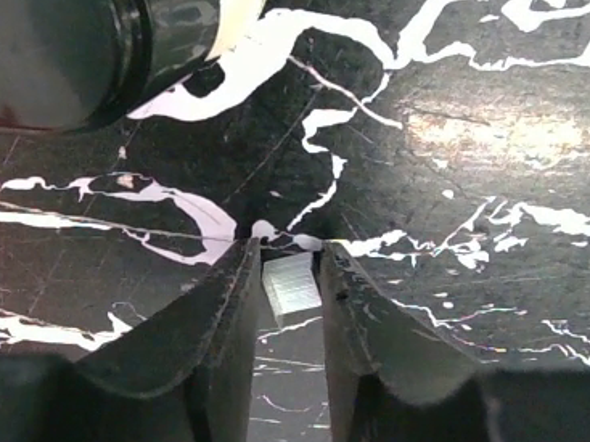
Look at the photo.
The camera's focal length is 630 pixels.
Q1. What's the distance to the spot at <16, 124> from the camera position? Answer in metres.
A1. About 0.073 metres from the camera.

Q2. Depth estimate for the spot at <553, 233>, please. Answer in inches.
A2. Somewhere near 5.8 inches.

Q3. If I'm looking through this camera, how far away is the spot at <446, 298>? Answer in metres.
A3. It's 0.159 metres away.

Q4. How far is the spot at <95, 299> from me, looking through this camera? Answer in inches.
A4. 6.4 inches from the camera.

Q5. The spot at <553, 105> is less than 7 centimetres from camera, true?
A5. no

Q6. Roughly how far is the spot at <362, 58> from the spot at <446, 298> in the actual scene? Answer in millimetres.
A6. Around 66 millimetres, point to point.

